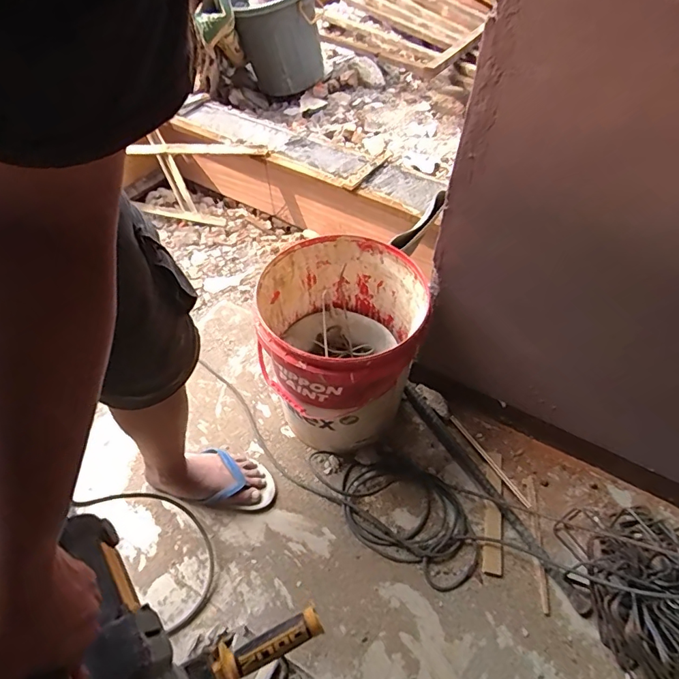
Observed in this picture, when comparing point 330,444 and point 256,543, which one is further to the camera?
point 330,444

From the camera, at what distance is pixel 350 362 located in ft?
2.37

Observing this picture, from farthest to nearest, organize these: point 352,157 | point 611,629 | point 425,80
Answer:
point 425,80 > point 352,157 > point 611,629

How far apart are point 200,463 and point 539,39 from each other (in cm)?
104.7

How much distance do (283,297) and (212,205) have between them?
0.93 metres

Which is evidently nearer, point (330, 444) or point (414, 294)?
point (414, 294)

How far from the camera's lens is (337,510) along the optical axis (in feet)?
3.07

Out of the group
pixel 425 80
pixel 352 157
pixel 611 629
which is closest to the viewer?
pixel 611 629

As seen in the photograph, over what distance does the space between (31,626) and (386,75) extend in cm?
224.0

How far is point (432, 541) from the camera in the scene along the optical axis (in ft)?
2.95

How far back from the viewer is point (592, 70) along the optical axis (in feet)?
2.44

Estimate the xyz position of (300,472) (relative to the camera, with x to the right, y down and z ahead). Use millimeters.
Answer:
(-85, 288, 993)

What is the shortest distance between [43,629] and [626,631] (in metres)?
0.87

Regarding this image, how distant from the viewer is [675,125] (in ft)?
2.00

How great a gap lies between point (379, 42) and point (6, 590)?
256.4 centimetres

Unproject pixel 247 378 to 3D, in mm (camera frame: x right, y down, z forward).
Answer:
(-230, 97, 1143)

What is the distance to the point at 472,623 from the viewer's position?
2.704ft

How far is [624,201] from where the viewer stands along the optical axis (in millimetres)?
819

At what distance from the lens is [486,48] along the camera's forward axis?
573mm

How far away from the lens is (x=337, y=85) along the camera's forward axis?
197.2 cm

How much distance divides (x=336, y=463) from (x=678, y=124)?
813 millimetres

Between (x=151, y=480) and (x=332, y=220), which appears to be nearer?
(x=151, y=480)

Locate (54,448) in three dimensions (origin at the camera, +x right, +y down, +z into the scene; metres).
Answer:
(-0.184, 0.071, 0.296)
